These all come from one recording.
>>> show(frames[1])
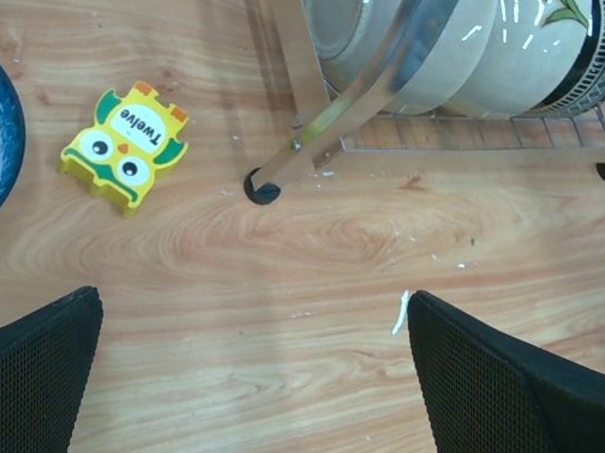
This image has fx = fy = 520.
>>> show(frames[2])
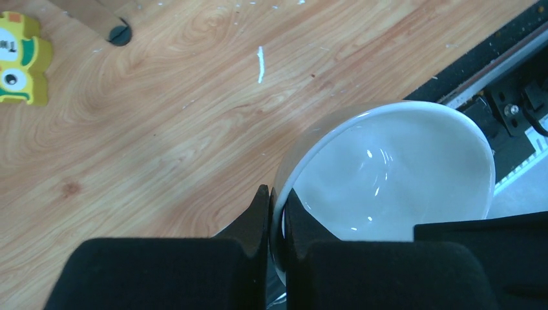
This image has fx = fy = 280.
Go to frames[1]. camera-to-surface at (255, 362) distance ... 295 millimetres
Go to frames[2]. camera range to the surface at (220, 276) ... 33 millimetres
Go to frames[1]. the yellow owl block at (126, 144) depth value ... 275 millimetres
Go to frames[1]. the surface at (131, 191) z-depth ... 269 millimetres
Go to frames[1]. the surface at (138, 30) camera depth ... 321 millimetres
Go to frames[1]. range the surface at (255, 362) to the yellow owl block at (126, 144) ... 142 millimetres
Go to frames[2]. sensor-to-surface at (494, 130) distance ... 315 millimetres
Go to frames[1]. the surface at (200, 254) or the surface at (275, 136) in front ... the surface at (200, 254)
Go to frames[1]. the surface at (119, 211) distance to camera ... 281 millimetres
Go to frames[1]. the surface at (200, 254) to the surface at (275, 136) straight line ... 101 millimetres
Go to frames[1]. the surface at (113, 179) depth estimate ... 266 millimetres
